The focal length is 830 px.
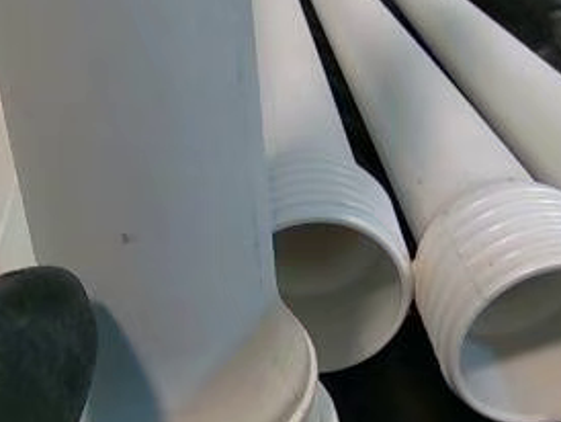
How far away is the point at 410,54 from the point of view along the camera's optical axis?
0.29 meters

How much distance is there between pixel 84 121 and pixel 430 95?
0.17 m

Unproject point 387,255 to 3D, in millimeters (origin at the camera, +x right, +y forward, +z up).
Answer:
(23, 181, -9)

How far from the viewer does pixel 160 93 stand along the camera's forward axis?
93mm

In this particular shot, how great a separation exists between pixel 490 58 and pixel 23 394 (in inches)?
9.30

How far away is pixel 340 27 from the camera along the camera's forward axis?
1.097 ft

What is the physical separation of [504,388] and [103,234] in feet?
0.35

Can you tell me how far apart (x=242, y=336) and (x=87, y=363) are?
28 mm

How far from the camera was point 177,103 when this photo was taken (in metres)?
0.10

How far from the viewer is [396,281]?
0.621ft

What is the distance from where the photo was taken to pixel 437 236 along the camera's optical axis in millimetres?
180

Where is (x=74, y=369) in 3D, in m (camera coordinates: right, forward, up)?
(-0.022, 0.088, -0.017)

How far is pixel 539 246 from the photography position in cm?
16.7

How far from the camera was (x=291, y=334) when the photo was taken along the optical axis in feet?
0.41

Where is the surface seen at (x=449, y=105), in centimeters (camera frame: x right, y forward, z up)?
(4.9, 24.2, 3.1)

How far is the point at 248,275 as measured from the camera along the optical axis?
0.11 m
